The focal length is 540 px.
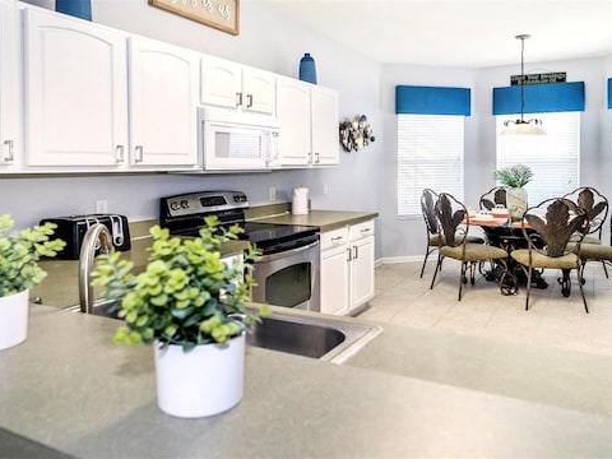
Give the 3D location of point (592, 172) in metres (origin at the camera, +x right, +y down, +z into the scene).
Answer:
(3.44, -0.68, 6.57)

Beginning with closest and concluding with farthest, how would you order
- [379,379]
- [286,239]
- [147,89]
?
[379,379]
[147,89]
[286,239]

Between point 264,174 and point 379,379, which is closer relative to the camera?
point 379,379

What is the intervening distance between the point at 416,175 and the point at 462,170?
0.66 metres

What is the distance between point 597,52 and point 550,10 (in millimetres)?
2087

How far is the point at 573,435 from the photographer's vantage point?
70 cm

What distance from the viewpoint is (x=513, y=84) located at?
6860mm

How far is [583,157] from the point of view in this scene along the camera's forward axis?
6.63 meters

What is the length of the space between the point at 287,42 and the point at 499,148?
368 cm

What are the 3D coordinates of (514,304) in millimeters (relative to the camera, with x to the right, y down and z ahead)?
(1861, 667, 4863)

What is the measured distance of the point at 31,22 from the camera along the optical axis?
2.05 metres

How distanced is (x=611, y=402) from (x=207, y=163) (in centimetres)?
243

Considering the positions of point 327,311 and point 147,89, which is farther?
point 327,311

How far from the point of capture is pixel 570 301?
495 cm

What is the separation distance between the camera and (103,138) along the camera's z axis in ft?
7.88

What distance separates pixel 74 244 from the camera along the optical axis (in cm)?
243

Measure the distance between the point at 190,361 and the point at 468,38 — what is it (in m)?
5.50

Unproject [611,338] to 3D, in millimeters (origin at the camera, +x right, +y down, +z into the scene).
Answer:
(2192, 784, 3928)

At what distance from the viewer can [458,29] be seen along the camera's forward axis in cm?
514

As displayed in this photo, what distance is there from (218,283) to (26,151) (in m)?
1.68

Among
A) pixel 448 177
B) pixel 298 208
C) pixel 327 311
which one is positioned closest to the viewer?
pixel 327 311

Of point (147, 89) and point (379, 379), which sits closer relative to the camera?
point (379, 379)

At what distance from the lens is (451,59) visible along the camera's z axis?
6.48 meters
